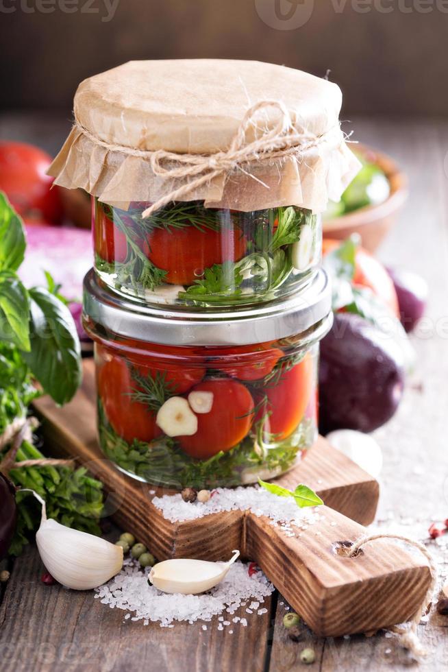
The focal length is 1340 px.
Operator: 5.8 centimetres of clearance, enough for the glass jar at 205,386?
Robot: no
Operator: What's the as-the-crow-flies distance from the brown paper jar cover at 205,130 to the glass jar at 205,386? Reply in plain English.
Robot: Just about 8.9 centimetres.
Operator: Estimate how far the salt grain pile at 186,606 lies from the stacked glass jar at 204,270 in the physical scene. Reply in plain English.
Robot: ~11.1 centimetres
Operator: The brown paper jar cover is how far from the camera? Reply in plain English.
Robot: Around 41.5 centimetres.
